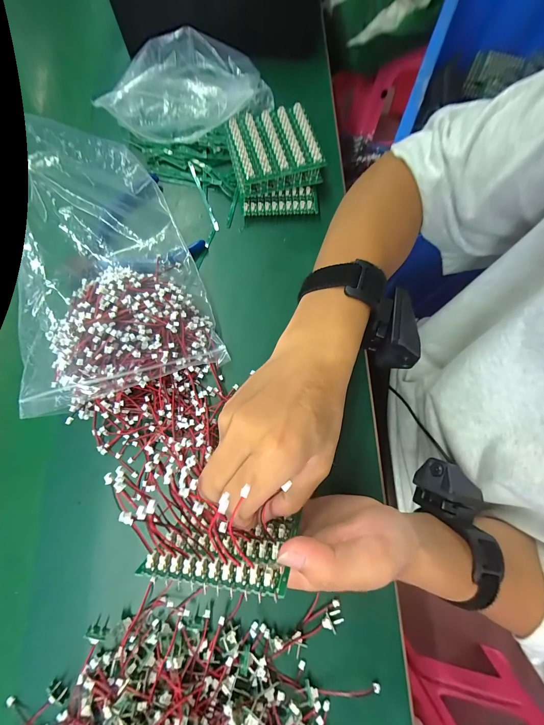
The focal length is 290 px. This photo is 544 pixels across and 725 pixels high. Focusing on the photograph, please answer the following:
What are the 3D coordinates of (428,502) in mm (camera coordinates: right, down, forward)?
(135, 121, 252)

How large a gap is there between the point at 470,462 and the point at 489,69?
2.890ft

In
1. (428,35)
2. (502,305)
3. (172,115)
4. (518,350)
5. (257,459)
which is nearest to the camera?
(257,459)

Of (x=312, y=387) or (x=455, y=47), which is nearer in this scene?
(x=312, y=387)

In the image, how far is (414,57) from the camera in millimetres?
901

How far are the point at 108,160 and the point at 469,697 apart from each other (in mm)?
1202

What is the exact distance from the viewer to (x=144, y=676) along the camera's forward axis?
8.38 inches

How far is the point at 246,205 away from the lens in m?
0.311

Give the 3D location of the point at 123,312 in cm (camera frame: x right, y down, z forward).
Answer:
(-12.3, -4.1, 24.1)

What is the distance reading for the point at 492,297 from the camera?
10.68 inches

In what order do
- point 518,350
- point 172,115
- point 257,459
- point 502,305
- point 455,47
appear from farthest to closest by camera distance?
1. point 455,47
2. point 172,115
3. point 502,305
4. point 518,350
5. point 257,459

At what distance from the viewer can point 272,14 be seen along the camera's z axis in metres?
0.418

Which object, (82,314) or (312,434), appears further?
(82,314)

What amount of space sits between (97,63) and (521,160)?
55.7 centimetres

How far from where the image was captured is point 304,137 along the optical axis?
30.9 centimetres

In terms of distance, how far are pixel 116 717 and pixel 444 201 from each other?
449mm

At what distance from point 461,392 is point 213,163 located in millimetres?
366

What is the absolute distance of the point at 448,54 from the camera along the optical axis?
1.839ft

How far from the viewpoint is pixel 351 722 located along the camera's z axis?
0.219m

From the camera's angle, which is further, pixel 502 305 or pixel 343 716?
pixel 502 305

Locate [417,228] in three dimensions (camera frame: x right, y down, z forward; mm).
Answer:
(161, -149, 324)

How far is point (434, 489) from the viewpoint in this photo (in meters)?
0.238

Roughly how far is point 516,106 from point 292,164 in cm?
18.1
